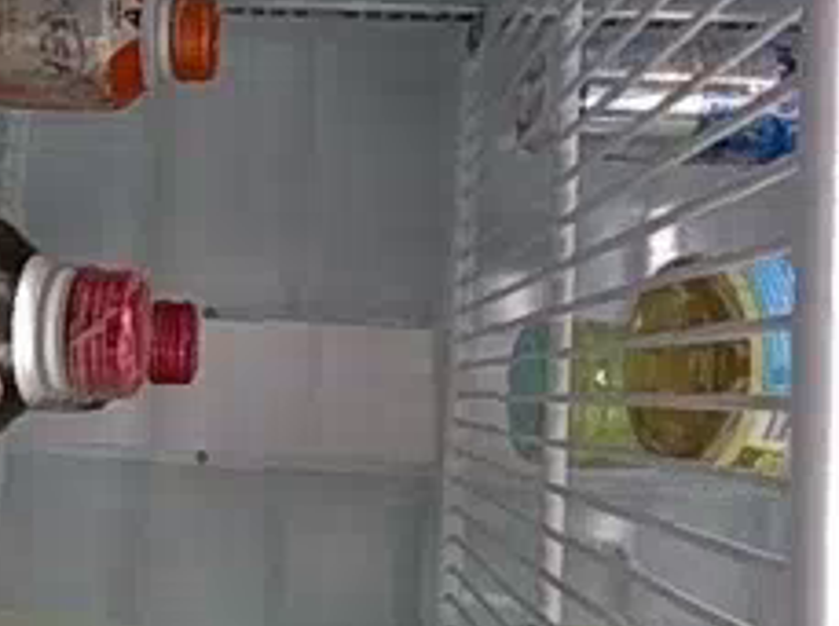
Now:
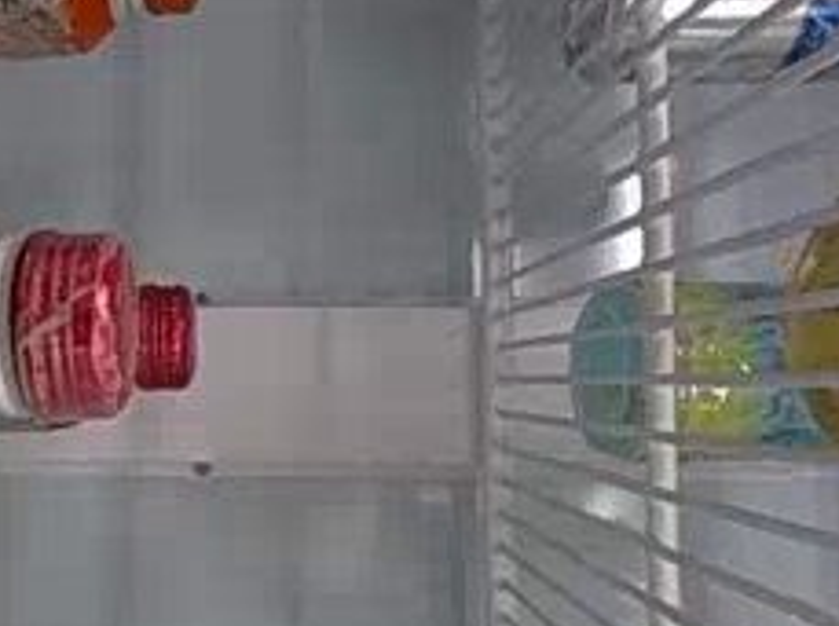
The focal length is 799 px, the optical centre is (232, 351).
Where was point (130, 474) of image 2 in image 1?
[140, 457]
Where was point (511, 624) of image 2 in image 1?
[453, 600]
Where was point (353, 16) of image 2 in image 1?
[354, 74]
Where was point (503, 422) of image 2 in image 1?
[459, 430]
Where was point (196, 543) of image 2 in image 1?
[193, 521]
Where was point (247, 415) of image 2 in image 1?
[243, 413]
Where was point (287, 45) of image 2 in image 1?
[295, 97]
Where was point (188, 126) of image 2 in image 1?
[207, 161]
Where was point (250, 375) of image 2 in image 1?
[248, 378]
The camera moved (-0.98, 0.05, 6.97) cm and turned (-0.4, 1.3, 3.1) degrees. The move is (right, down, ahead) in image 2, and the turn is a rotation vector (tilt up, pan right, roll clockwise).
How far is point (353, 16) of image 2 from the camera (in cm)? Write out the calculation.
In image 1: (354, 74)
Lens distortion: small
Without the rotation = (354, 74) rotated by (0.4, -1.3, -3.1) degrees = (321, 63)
Shift in y = 63 - 16 = 47 px
Pixels from centre = 63 - 351 = -288 px
Depth = (focal length * move down - pixels from centre * move ahead) / shift = (799 * 0.05 - (-288) * 6.97) / 47 = (39.95 - (-2007.36)) / 47 = 2047.31 / 47 = 43.6 cm
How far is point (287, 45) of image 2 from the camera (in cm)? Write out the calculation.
In image 1: (295, 97)
Lens distortion: small
Without the rotation = (295, 97) rotated by (0.4, -1.3, -3.1) degrees = (263, 89)
Shift in y = 89 - 45 = 44 px
Pixels from centre = 89 - 351 = -262 px
Depth = (focal length * move down - pixels from centre * move ahead) / shift = (799 * 0.05 - (-262) * 6.97) / 44 = (39.95 - (-1826.14)) / 44 = 1866.09 / 44 = 42.4 cm
